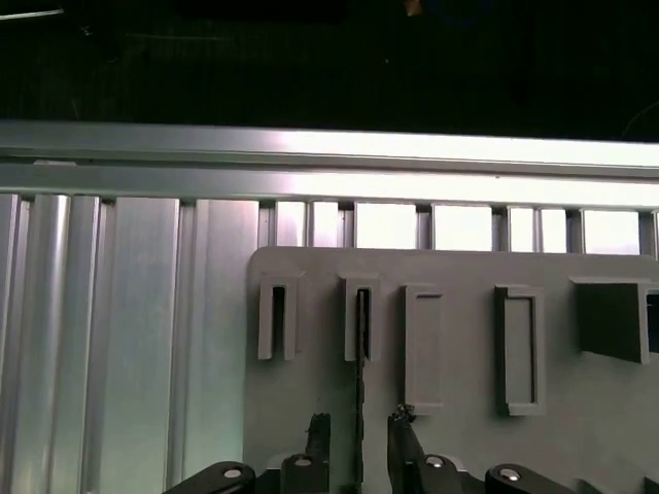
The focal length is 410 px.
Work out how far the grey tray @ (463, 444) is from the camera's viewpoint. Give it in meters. It's about 0.195 m away.
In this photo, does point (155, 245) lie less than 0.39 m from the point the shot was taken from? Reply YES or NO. YES
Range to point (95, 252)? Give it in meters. It's roughly 0.198 m from the lens.
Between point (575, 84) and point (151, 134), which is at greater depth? Point (575, 84), it's more distant.
